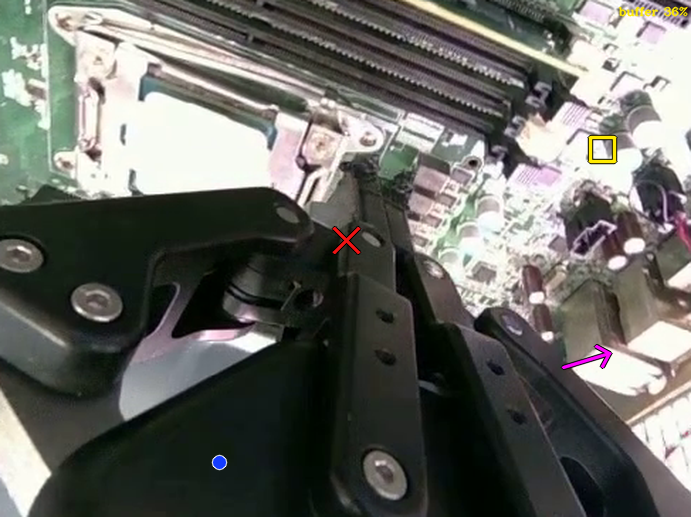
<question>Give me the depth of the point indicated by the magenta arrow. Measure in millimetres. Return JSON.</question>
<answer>{"result_mm": 179}</answer>
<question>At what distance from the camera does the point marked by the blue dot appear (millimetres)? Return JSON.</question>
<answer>{"result_mm": 64}</answer>
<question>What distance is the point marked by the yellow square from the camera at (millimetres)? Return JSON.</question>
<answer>{"result_mm": 161}</answer>
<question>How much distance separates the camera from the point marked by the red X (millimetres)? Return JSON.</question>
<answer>{"result_mm": 121}</answer>
